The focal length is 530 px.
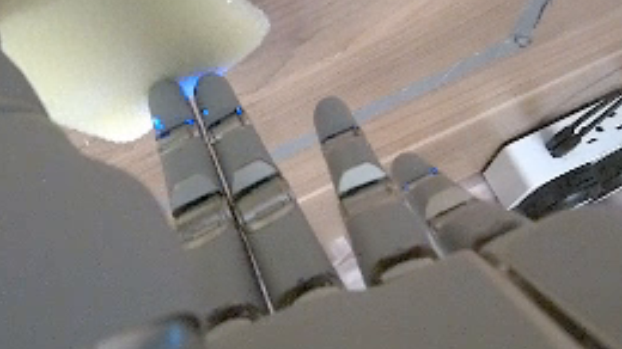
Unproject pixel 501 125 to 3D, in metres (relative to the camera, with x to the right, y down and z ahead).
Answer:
(0.156, -0.039, 0.471)

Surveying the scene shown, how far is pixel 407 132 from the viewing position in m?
0.383

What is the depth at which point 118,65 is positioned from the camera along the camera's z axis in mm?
158

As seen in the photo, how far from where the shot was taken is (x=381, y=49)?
262mm

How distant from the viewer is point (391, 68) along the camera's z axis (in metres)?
0.284

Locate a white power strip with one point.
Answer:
(580, 154)

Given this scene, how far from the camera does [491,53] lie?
32.9 cm

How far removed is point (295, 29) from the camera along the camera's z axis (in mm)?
217

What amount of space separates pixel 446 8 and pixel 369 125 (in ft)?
0.309

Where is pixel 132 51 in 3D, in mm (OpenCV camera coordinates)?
(-55, -35, 156)

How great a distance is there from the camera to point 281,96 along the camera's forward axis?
0.844ft

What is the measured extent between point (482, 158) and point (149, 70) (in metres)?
0.434

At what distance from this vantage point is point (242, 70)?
222mm

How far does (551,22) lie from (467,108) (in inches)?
3.24

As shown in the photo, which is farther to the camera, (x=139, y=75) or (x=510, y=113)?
(x=510, y=113)

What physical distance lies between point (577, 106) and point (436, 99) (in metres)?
0.249
